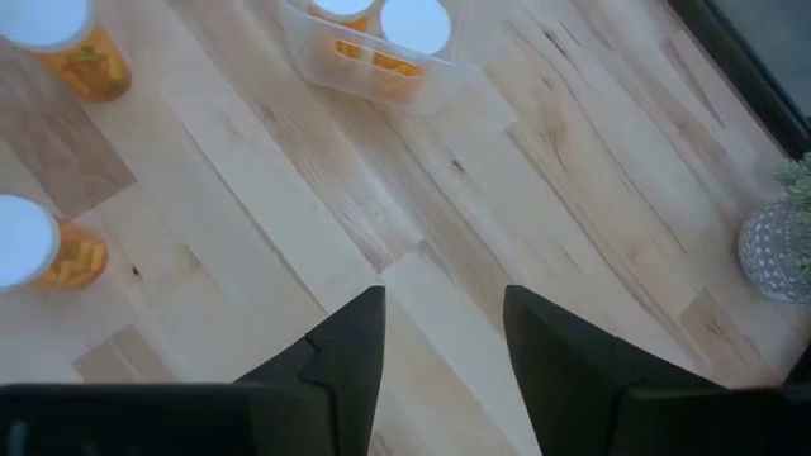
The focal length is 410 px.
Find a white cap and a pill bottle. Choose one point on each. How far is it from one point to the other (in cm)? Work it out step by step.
White cap: pixel (29, 228), depth ≈ 19.3 cm
Pill bottle: pixel (415, 19), depth ≈ 25.6 cm
Difference in the image plane ≈ 22.5 cm
Depth difference = 25.6 − 19.3 = 6.3 cm
Straight-line distance = √(difference in the image plane² + depth difference²) = √(22.5² + 6.3²) = 23.4 cm
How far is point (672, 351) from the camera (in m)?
0.337
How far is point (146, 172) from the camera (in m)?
0.271
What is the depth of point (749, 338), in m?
0.357
